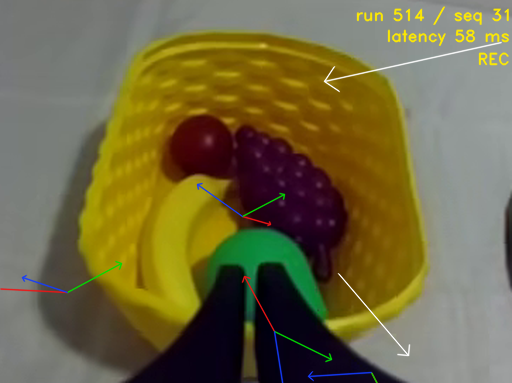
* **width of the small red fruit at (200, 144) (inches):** 2
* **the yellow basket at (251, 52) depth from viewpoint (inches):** 16
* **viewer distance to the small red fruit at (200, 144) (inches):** 16
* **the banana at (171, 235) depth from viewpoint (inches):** 14
